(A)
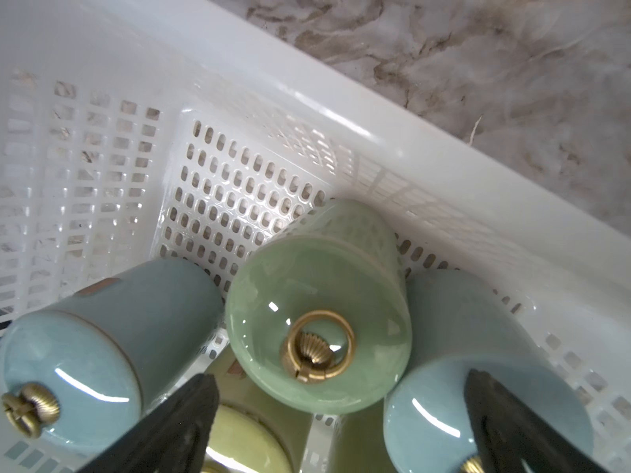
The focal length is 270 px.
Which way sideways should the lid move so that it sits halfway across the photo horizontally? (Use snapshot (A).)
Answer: Right
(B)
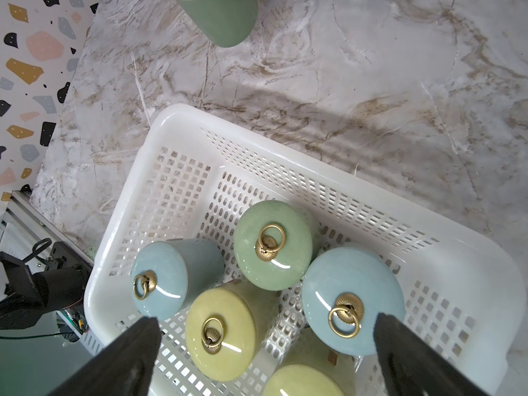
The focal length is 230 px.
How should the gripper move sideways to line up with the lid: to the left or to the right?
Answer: Right
